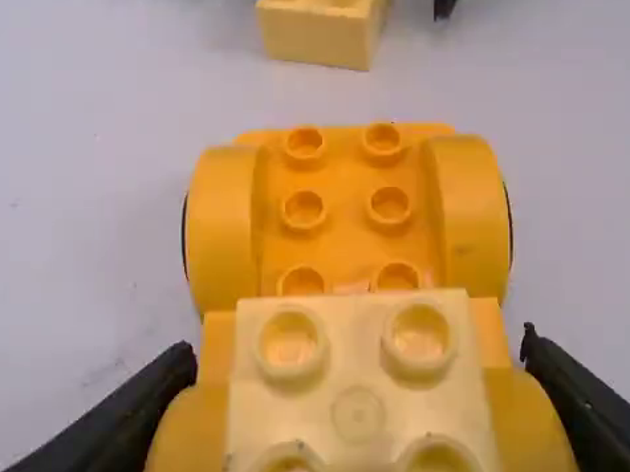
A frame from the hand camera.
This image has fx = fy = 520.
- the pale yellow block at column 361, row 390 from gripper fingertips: 3.0 cm
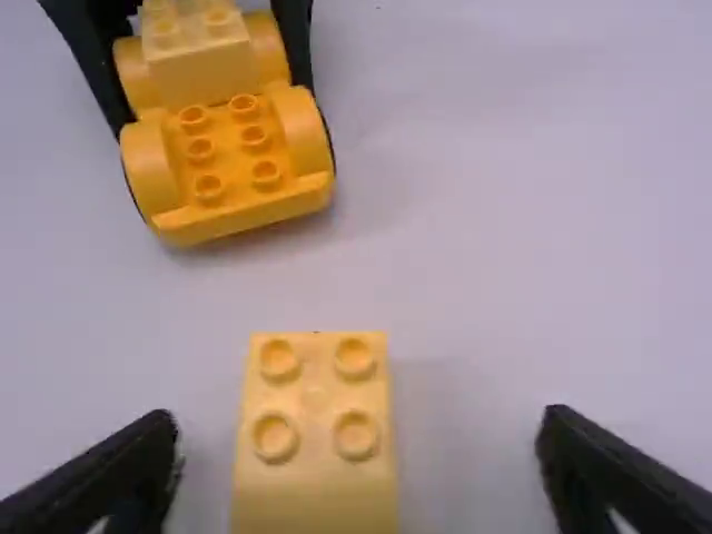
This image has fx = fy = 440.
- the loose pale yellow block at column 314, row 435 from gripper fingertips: 1.7 cm
